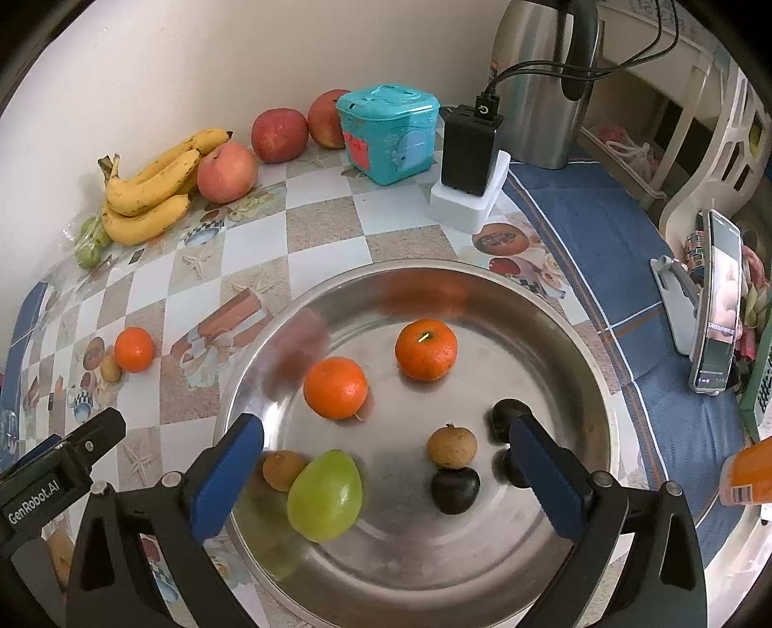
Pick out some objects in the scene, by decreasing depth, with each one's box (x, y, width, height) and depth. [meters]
- red peach: [307, 89, 42, 60]; 0.271 m
- red peach: [251, 108, 57, 55]; 0.271 m
- yellow banana: [127, 128, 105, 56]; 0.255 m
- red peach: [197, 141, 61, 62]; 0.243 m
- white power strip: [426, 151, 85, 84]; 0.221 m
- teal plastic container: [337, 85, 103, 101]; 0.211 m
- black power adapter: [441, 92, 63, 104]; 0.179 m
- dark round fruit: [490, 399, 42, 45]; 0.154 m
- dark round fruit: [503, 449, 27, 40]; 0.142 m
- large metal bowl: [215, 260, 403, 368]; 0.135 m
- dark round fruit: [430, 467, 51, 48]; 0.134 m
- green pear: [287, 450, 75, 92]; 0.126 m

